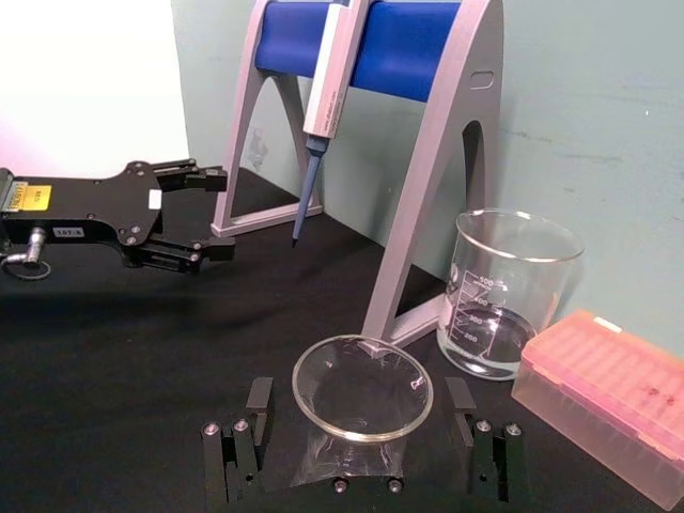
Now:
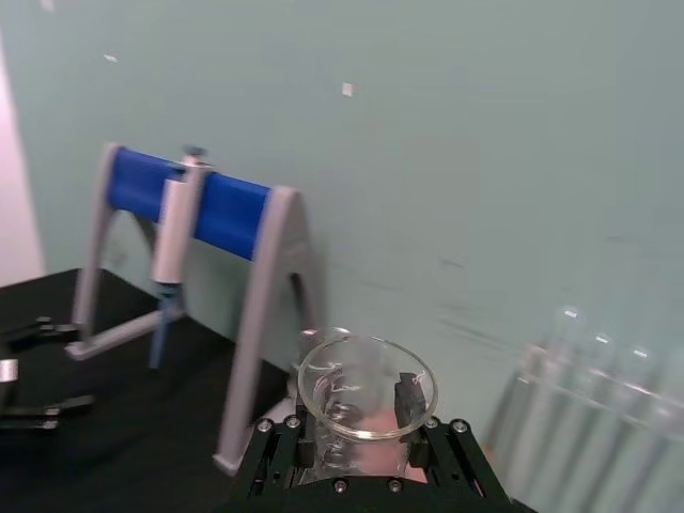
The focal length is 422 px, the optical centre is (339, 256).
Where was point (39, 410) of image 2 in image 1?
[185, 244]
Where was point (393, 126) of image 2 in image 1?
out of view
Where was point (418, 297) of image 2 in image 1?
[646, 168]
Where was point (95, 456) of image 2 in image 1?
[233, 321]
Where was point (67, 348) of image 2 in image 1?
[210, 225]
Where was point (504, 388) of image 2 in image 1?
out of view
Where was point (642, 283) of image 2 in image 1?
out of view
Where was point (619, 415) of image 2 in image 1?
out of view
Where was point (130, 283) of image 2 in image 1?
[269, 181]
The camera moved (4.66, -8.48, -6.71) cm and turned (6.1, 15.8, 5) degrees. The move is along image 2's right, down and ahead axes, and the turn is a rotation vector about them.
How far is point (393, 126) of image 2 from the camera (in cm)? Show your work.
In image 1: out of view, so can't triangulate
Depth by eye: about 38.8 cm
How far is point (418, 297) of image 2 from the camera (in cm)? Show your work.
In image 1: (646, 168)
Lens distortion: small
Without the rotation = (646, 168) rotated by (-6.1, -15.8, -5) degrees = (486, 205)
Shift in y = 205 - 297 = -92 px
Pixels from centre = 205 - 256 = -51 px
Depth = (focal length * move down - pixels from centre * move ahead) / shift = (422 * (-8.48) - (-51) * (-6.71)) / (-92) = (-3578.56 - 342.21) / (-92) = -3920.77 / (-92) = 42.6 cm
